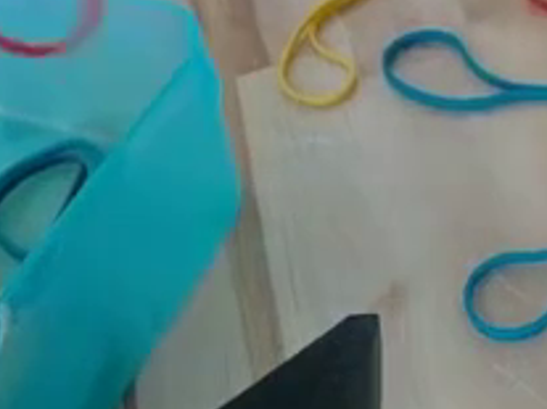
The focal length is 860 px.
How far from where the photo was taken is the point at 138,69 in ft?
0.904

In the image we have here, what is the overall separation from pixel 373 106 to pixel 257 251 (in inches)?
2.60

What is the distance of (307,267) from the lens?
26.2cm

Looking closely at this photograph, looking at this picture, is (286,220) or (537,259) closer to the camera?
(537,259)

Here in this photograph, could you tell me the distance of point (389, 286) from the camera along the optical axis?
0.819 feet

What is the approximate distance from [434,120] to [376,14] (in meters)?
0.060

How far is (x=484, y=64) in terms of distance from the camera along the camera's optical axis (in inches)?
11.48

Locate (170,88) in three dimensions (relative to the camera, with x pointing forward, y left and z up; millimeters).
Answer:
(228, 25, 30)

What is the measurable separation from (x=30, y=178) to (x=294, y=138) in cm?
9.2

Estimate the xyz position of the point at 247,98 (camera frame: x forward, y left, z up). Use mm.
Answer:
(314, 8, 38)

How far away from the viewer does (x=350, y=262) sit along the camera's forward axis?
258mm

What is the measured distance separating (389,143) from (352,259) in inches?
1.81

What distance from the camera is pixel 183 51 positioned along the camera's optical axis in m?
0.254

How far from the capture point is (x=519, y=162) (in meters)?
0.262

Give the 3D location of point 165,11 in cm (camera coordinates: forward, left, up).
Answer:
(24.6, 2.8, 5.3)

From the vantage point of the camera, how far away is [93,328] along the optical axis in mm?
232

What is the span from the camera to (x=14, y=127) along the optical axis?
333mm

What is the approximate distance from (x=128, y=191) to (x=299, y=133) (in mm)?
86

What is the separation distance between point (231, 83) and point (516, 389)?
15.9 centimetres
